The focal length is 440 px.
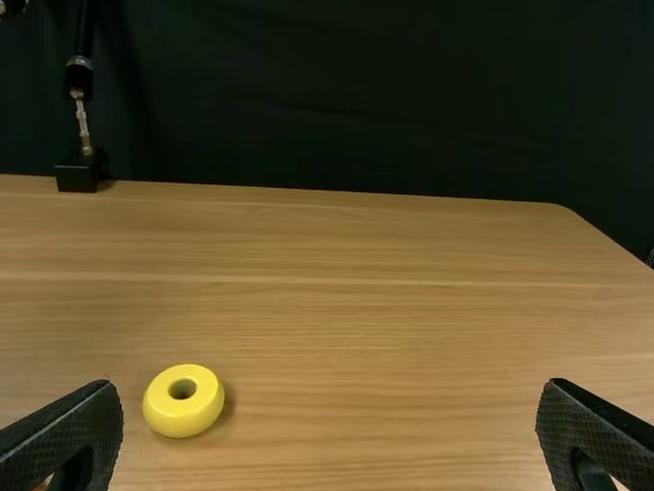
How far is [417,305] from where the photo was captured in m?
0.408

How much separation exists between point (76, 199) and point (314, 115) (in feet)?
1.142

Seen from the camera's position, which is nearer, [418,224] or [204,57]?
[418,224]

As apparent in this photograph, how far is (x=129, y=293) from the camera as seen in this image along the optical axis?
0.382 metres

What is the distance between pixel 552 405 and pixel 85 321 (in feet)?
1.160

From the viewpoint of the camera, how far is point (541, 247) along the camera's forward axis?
1.774 ft

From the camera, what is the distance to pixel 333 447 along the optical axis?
0.881 ft

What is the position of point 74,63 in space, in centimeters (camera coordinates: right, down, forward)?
(-31.7, -22.9, 53.8)

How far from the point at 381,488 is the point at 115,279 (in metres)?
0.293

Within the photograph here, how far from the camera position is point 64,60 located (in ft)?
1.930

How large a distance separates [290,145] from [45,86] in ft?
1.155

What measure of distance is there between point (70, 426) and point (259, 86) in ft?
2.038

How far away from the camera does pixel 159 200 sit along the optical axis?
1.810ft

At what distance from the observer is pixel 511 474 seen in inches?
10.40

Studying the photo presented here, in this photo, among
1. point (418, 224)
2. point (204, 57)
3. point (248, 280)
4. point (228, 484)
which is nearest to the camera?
point (228, 484)

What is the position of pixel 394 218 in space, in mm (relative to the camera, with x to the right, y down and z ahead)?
(88, -35, 572)

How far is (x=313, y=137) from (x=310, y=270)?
0.302 m

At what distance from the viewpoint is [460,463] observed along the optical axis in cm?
26.8

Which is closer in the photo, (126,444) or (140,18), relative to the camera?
(126,444)

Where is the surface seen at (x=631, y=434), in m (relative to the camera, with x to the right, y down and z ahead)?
(0.047, 0.029, 0.067)

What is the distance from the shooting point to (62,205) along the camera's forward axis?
51.6 cm

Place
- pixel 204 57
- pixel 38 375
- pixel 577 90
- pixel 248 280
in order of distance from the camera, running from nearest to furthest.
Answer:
pixel 38 375
pixel 248 280
pixel 204 57
pixel 577 90
